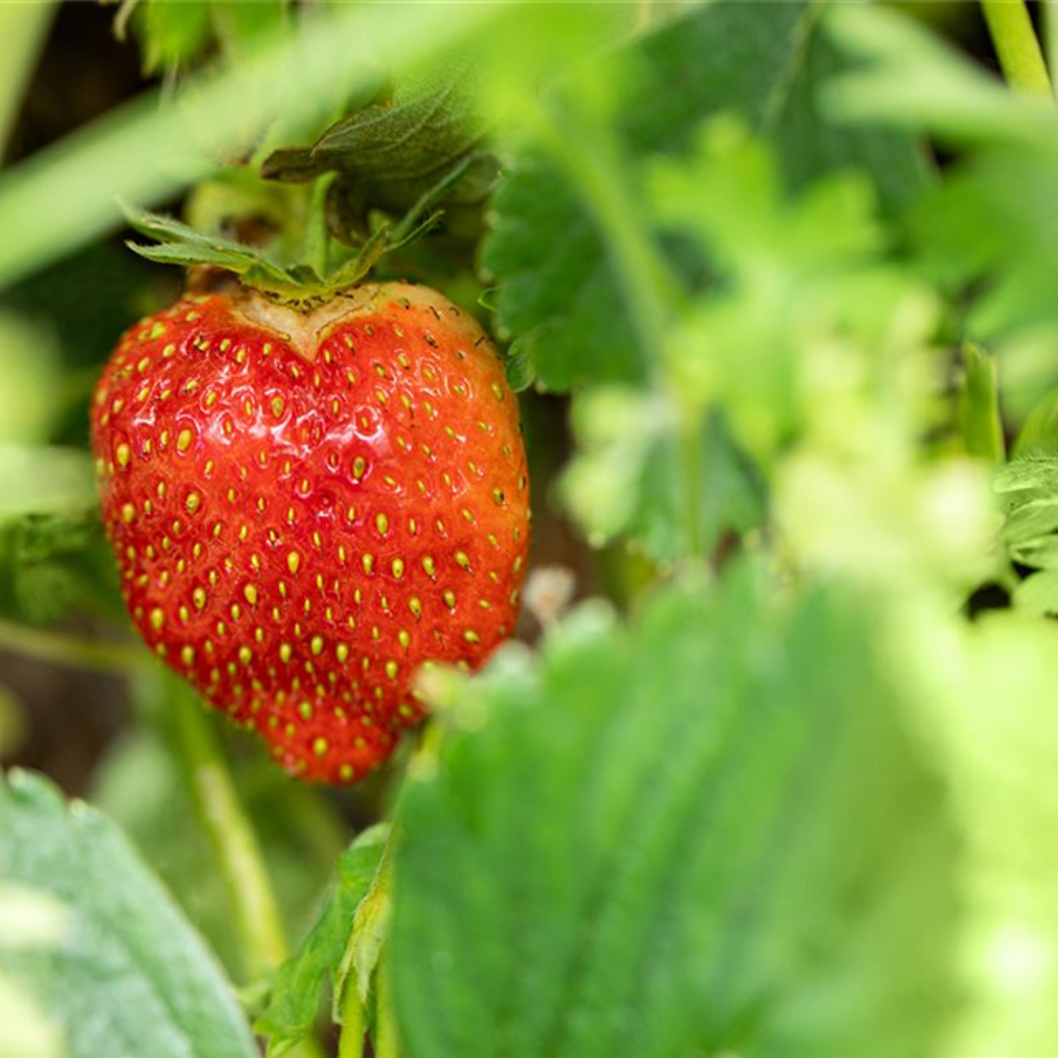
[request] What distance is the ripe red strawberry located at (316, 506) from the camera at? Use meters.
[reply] Roughly 0.172 m from the viewpoint.
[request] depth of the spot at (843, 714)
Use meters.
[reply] About 0.131 m.
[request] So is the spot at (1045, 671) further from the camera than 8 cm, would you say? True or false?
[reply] True.
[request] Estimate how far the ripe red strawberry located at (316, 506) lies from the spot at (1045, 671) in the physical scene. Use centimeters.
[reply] Around 5.7 cm.
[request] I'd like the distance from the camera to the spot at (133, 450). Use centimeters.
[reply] I'd estimate 17.6 cm.
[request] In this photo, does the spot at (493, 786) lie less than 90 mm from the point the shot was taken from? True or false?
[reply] False.
